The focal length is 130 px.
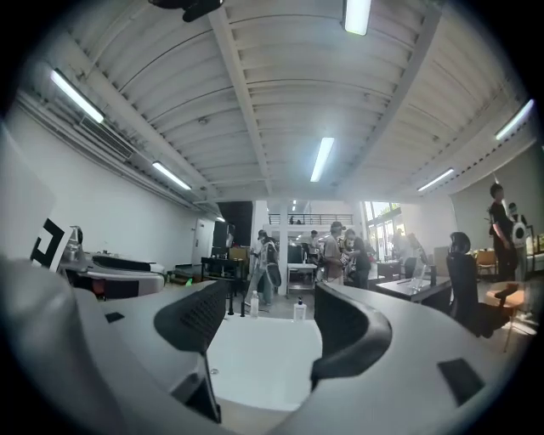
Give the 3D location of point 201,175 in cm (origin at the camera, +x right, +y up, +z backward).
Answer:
(-161.9, 106.5, -277.3)

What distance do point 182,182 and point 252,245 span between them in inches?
91.28

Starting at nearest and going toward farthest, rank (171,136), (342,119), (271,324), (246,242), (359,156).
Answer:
(271,324), (342,119), (171,136), (359,156), (246,242)

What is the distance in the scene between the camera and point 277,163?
2.45m

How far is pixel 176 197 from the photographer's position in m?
3.27

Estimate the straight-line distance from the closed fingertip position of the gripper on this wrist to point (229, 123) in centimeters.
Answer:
209.1

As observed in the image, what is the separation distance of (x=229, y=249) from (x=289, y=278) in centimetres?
179.9

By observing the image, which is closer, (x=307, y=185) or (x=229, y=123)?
(x=229, y=123)

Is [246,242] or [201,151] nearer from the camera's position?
[201,151]

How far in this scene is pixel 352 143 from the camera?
5.552 feet

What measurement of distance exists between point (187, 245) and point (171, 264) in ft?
3.15

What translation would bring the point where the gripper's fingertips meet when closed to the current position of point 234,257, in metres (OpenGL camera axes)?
(-0.913, -0.968, -3.180)

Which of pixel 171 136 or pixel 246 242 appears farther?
pixel 246 242

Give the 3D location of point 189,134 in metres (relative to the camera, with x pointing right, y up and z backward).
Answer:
(-1.277, 1.372, -1.640)

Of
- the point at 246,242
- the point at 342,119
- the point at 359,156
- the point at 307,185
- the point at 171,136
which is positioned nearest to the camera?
the point at 342,119

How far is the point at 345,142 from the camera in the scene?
1705 mm

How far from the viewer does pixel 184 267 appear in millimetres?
4000

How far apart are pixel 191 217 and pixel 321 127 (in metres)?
4.90

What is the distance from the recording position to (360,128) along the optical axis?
139.2 centimetres

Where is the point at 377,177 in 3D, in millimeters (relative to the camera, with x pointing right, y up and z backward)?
(2609, 1020, -2427)

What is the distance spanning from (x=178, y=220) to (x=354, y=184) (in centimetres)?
546.6

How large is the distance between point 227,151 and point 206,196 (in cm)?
216.7

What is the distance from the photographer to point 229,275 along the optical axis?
3.25 meters

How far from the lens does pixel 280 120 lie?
1.48m

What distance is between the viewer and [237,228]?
4382mm

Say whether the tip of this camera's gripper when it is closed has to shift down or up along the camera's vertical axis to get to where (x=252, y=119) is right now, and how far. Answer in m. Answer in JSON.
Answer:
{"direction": "up", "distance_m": 1.337}

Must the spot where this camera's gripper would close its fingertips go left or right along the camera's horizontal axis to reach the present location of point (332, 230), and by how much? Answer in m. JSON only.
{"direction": "right", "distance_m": 1.076}
